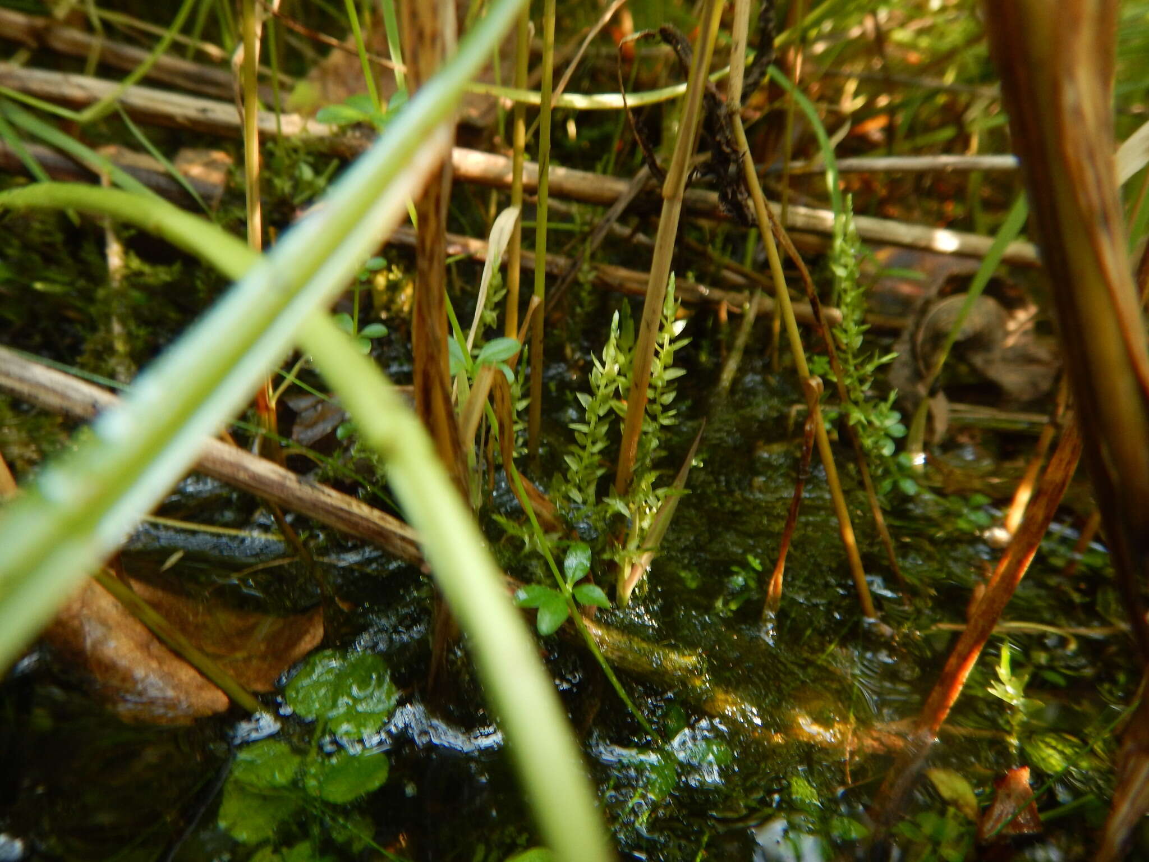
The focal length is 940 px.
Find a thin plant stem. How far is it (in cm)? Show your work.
Position in the image: (803, 376)
Edge pixels: (734, 114), (872, 617)
Span in pixels = √((872 − 734)² + (617 − 114)²) = 522 px
Real span ≈ 10.8 cm
Distance = focal length × real span ÷ span in pixels = 940 × 10.8 ÷ 522 = 19.4 cm
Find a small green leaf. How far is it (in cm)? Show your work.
Position in the image: (344, 692)
Edge pixels: (288, 684), (398, 700)
Span in pixels = √((398 − 288)² + (700 − 684)²) = 111 px
Real span ≈ 2.1 cm
Distance = focal length × real span ÷ span in pixels = 940 × 2.1 ÷ 111 = 17.8 cm
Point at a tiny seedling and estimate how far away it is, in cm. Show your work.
Position in the image: (561, 597)
Edge pixels: (536, 619), (589, 567)
Span in pixels = √((589 − 536)² + (619 − 567)²) = 74 px
Real span ≈ 1.3 cm
Distance = focal length × real span ÷ span in pixels = 940 × 1.3 ÷ 74 = 16.5 cm
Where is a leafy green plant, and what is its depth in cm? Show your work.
Position in the image: (863, 369)
Edge pixels: (847, 197), (886, 493)
Span in pixels = √((886 − 847)² + (493 − 197)²) = 299 px
Real span ≈ 7.2 cm
Distance = focal length × real span ÷ span in pixels = 940 × 7.2 ÷ 299 = 22.6 cm
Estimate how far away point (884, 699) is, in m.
0.192
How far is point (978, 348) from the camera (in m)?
0.293
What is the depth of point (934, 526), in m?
0.243
